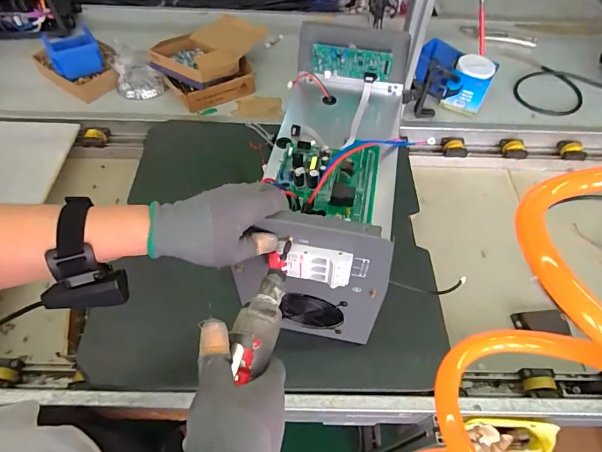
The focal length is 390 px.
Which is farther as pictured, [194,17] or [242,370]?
[194,17]

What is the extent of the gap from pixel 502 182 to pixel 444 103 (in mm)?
244

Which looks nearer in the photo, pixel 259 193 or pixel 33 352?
pixel 259 193

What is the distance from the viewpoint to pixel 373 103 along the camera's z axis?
0.753m

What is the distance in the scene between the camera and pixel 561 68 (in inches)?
44.09

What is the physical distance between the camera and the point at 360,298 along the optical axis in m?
0.506

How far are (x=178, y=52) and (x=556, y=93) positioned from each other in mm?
1009

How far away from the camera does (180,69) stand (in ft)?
3.064

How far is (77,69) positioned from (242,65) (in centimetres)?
40.2

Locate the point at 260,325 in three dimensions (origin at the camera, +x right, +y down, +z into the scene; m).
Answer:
(-0.036, 0.089, 0.354)

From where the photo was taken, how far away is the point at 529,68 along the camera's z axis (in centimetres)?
111.3

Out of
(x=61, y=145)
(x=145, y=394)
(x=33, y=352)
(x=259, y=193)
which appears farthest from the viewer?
(x=61, y=145)

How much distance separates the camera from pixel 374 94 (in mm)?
743

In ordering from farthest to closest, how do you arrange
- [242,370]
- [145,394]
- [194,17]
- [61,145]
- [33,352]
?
[194,17]
[61,145]
[33,352]
[145,394]
[242,370]

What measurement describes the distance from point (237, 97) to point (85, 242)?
752 millimetres

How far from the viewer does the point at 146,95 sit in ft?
3.295

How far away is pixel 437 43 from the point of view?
1.077 metres

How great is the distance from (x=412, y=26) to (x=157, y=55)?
1.954 ft

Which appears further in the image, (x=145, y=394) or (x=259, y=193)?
(x=145, y=394)

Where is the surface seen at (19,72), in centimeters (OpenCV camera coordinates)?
(-75.2, -41.1, 105.2)

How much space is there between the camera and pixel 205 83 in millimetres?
951

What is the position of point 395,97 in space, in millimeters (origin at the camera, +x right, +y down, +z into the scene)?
(180, -245, 746)

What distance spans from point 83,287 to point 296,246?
8.27 inches
